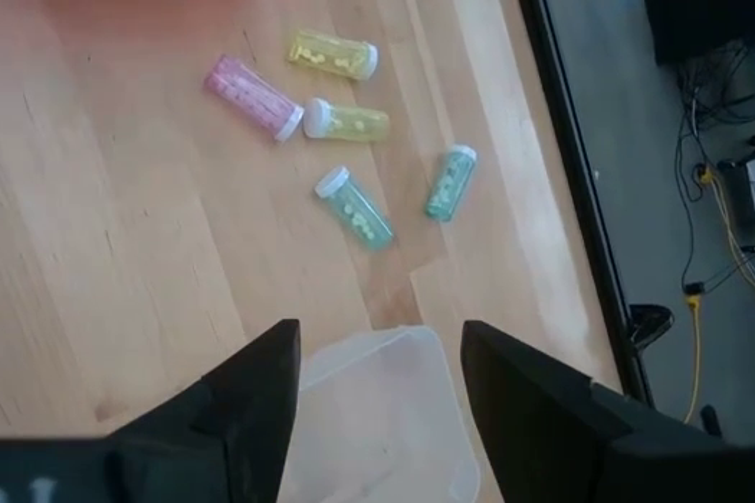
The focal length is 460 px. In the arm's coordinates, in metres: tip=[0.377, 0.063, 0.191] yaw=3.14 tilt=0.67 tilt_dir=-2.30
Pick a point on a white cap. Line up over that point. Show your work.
White cap: pixel (334, 180)
Spot straight below the gripper: (207, 323)
Offset right in the picture: about 0.078 m
Offset up in the picture: about 0.097 m
Picture right, in the arm's axes = (cos(yaw), sin(yaw)) = (cos(3.14), sin(3.14)) = (-1.000, 0.002)
Picture up, in the arm's axes = (-sin(yaw), cos(yaw)) = (-0.002, -1.000)
Move = offset right * picture right + offset up * picture up = 0.078 * (-1.000, 0.002) + 0.097 * (-0.002, -1.000) = (-0.078, -0.097) m
New position = tip + move = (0.377, 0.063) + (-0.078, -0.097) = (0.299, -0.034) m
Distance to move = sqrt((-0.078)^2 + (-0.097)^2) = 0.124 m
Lined up before the move (within 0.02 m)? 0.124 >= 0.02, so no
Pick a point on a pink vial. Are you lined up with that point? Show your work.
Pink vial: pixel (232, 81)
Spot straight below the gripper: (207, 323)
Offset right in the picture: about 0.006 m
Offset up in the picture: about 0.153 m
Picture right, in the arm's axes = (cos(yaw), sin(yaw)) = (cos(3.14), sin(3.14)) = (-1.000, 0.002)
Picture up, in the arm's axes = (-sin(yaw), cos(yaw)) = (-0.002, -1.000)
Move = offset right * picture right + offset up * picture up = 0.006 * (-1.000, 0.002) + 0.153 * (-0.002, -1.000) = (-0.006, -0.153) m
New position = tip + move = (0.377, 0.063) + (-0.006, -0.153) = (0.371, -0.090) m
Distance to move = sqrt((-0.006)^2 + (-0.153)^2) = 0.153 m
Lined up (within 0.02 m)? 0.153 >= 0.02, so no
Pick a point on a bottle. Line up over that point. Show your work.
Bottle: pixel (347, 122)
Spot straight below the gripper: (207, 323)
Offset right in the picture: about 0.088 m
Offset up in the picture: about 0.141 m
Picture right, in the arm's axes = (cos(yaw), sin(yaw)) = (cos(3.14), sin(3.14)) = (-1.000, 0.002)
Picture up, in the arm's axes = (-sin(yaw), cos(yaw)) = (-0.002, -1.000)
Move = offset right * picture right + offset up * picture up = 0.088 * (-1.000, 0.002) + 0.141 * (-0.002, -1.000) = (-0.088, -0.141) m
New position = tip + move = (0.377, 0.063) + (-0.088, -0.141) = (0.289, -0.078) m
Distance to move = sqrt((-0.088)^2 + (-0.141)^2) = 0.166 m
Lined up before the move (within 0.02 m)? 0.166 >= 0.02, so no
